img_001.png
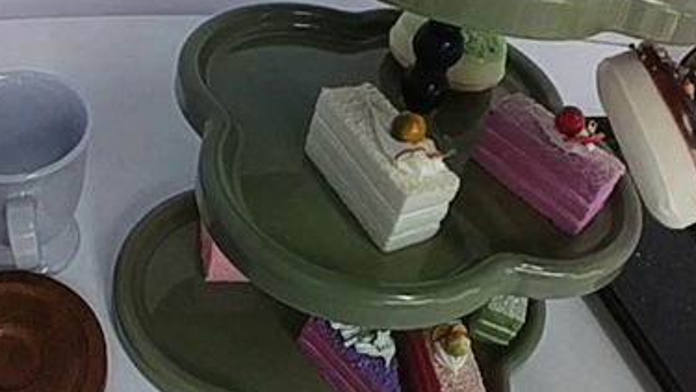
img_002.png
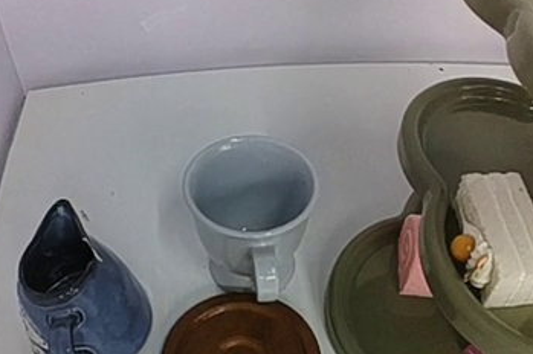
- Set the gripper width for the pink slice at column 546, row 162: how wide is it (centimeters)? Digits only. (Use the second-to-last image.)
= 7.0
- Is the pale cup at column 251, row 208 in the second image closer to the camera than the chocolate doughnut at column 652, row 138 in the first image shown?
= No.
